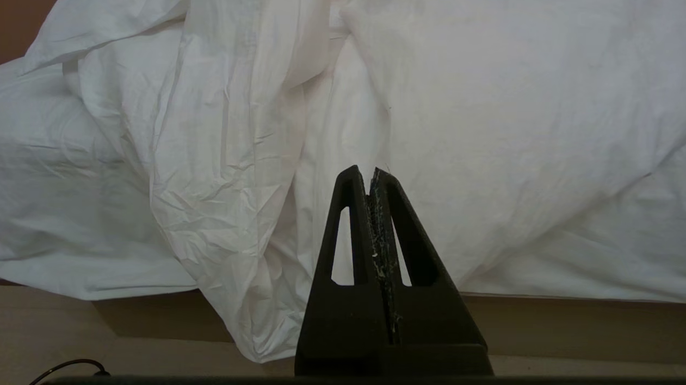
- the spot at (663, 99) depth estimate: 354mm.
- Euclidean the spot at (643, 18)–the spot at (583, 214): 226mm.
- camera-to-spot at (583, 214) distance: 407mm.
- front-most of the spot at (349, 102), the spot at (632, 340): The spot at (349, 102).
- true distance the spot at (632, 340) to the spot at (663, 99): 520mm.
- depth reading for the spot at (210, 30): 362mm.
